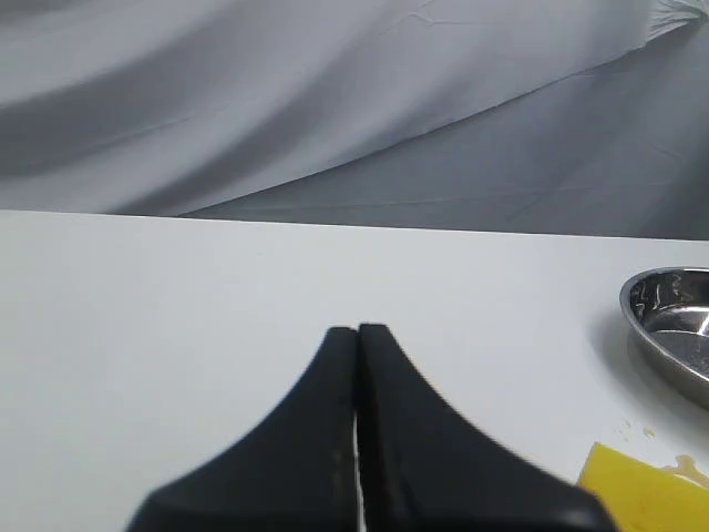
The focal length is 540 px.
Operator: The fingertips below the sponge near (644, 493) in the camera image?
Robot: no
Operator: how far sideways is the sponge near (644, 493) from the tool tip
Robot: right: 14.0 cm
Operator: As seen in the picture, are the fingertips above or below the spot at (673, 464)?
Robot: above
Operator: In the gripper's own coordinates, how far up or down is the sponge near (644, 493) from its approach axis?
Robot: down: 13.7 cm
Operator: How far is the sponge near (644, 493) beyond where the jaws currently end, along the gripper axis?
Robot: around 10.7 cm
